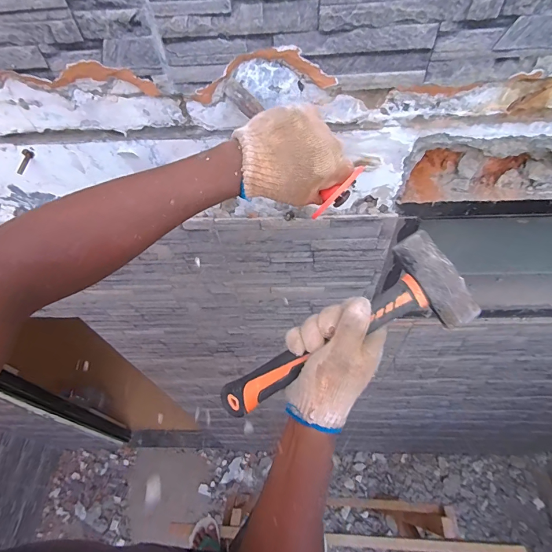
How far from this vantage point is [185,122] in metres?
0.44

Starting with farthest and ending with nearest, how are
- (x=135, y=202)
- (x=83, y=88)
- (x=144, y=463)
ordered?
(x=144, y=463)
(x=83, y=88)
(x=135, y=202)

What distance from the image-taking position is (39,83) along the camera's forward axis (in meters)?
0.40

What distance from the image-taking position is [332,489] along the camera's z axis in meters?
2.30

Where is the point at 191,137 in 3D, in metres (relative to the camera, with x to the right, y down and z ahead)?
(-0.109, -0.179, 0.457)

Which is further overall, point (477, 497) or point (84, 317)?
point (477, 497)

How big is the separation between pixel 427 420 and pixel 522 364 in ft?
2.41

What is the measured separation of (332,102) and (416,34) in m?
0.10

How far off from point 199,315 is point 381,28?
0.66 m

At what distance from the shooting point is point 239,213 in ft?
1.85

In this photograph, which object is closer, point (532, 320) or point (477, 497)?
point (532, 320)

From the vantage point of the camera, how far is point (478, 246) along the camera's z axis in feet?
2.18

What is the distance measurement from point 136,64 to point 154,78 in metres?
0.02

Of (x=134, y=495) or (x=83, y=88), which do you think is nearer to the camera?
(x=83, y=88)

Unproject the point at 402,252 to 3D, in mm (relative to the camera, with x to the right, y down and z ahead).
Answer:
(131, -24, 367)

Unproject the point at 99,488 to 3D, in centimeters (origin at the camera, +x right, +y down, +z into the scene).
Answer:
(-117.8, 141.7, 236.0)

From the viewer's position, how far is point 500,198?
526mm

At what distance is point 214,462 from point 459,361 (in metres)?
1.97

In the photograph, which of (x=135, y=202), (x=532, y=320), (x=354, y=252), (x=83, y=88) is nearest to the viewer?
(x=135, y=202)

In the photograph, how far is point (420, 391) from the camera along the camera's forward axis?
128.6 centimetres

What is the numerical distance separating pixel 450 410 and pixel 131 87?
157.9 centimetres

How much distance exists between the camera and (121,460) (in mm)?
2458

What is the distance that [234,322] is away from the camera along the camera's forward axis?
85.3 centimetres
